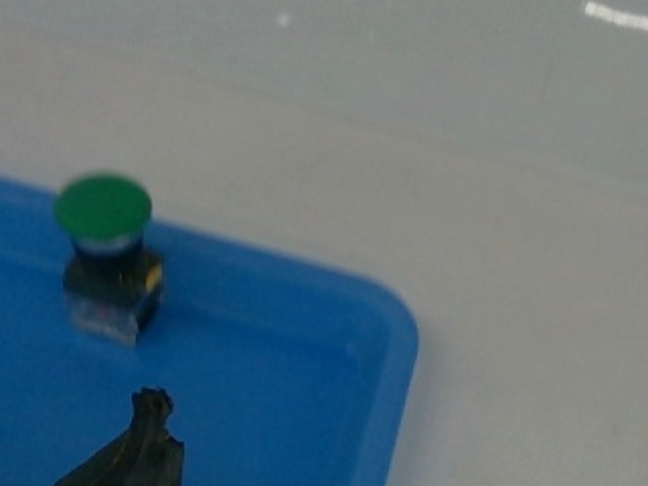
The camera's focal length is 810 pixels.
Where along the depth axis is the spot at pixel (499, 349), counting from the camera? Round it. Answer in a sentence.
I'd estimate 41 cm.
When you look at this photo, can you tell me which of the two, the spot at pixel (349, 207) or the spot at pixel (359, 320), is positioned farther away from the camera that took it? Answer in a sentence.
The spot at pixel (349, 207) sits farther back.
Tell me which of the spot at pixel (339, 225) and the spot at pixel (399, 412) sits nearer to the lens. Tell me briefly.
The spot at pixel (399, 412), I think.
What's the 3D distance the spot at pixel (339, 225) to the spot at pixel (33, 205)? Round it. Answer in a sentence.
It's about 16 cm.
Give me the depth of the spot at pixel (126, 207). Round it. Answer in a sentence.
It's 35 cm away.
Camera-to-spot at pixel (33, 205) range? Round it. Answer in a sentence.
It's 40 cm away.
